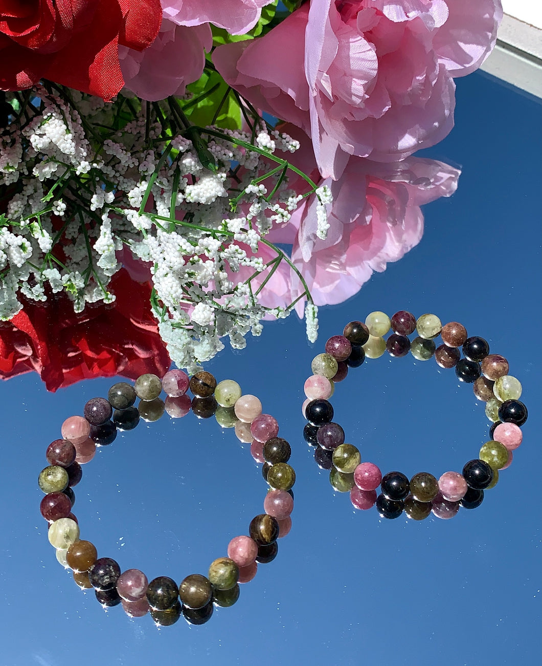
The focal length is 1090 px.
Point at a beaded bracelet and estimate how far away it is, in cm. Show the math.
Position in the image: (128, 417)
Opposite edges: (154, 619), (181, 371)
Size in the image = √((181 − 154)² + (619 − 371)²) = 249 px
Physical size ≈ 7.0 cm
Distance = focal length × physical size / size in the image = 1090 × 7.0 / 249 = 30.6 cm
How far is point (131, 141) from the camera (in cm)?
27.3
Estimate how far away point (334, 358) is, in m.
0.337
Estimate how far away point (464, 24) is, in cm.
28.6
